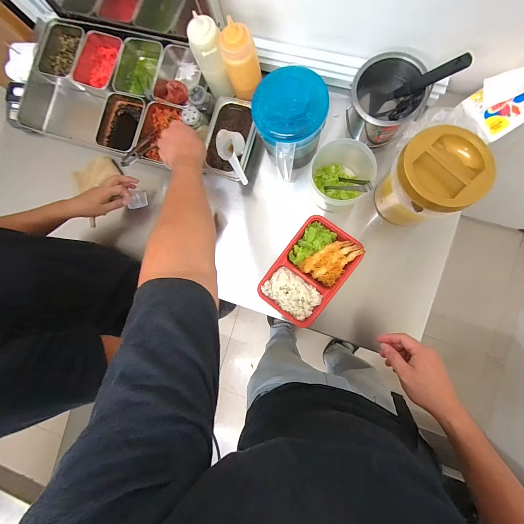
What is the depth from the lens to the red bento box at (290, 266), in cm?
58.1
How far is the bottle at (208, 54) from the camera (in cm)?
55.0
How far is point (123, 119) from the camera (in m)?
0.622
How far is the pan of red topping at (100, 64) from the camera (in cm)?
66.0
